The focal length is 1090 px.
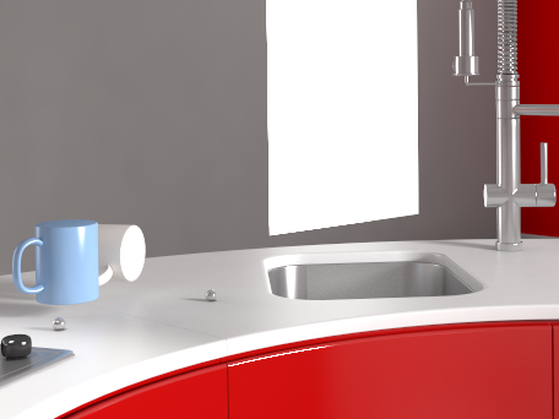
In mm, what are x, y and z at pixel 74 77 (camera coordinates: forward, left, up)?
(5361, 1001, 647)

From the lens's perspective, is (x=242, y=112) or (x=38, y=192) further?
(x=242, y=112)

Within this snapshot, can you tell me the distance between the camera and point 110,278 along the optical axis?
157 cm

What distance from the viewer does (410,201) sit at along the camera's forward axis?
23.6 ft

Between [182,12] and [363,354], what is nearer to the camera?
[363,354]

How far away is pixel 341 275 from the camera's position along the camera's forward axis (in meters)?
1.94

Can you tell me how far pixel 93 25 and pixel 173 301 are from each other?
408cm

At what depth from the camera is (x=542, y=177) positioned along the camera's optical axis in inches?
75.0

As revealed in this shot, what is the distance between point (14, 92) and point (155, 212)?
101 cm

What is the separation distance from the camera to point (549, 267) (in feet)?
5.69

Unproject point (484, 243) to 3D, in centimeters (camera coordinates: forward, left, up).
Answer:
(200, -38, -6)

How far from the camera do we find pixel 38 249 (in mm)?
1439

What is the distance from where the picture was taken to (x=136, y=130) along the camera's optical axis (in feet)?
18.5

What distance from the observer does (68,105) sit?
17.6 feet

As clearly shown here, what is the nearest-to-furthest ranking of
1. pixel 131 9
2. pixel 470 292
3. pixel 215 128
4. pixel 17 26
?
pixel 470 292, pixel 17 26, pixel 131 9, pixel 215 128

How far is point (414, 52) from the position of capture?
7038 mm

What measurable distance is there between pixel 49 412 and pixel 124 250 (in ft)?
1.60

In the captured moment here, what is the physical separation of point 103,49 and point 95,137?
0.44 m

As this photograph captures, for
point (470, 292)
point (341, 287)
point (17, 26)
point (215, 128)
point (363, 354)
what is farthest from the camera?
point (215, 128)

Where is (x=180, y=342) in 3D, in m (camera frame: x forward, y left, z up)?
(1.30, 0.11, -0.15)

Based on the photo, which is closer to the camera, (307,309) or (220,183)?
(307,309)

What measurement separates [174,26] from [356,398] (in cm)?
452

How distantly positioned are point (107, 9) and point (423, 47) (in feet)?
7.95
